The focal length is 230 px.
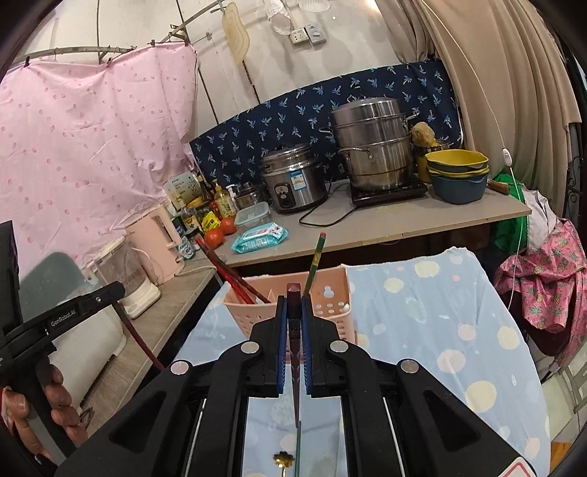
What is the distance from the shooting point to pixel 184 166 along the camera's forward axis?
1.146 m

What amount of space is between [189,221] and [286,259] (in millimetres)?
580

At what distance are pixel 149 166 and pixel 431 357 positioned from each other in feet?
4.115

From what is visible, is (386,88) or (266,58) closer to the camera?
(386,88)

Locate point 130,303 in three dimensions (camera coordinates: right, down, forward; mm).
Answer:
(-521, 181, 566)

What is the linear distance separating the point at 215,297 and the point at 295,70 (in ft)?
3.745

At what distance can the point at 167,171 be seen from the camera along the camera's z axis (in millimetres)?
1028

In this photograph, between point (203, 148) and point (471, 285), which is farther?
point (203, 148)

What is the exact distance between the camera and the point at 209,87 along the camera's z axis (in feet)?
3.394

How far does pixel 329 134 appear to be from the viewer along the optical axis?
1002 mm

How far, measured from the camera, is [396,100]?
1.946ft

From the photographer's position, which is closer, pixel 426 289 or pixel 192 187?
pixel 426 289

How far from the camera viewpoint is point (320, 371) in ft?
0.215

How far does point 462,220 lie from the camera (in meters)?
0.514

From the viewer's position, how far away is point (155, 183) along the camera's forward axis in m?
0.956

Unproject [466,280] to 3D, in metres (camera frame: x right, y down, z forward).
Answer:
(0.360, 0.072, 0.374)

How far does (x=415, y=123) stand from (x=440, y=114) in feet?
0.493

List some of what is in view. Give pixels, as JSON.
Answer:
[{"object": "green chopstick", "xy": [298, 451]}]
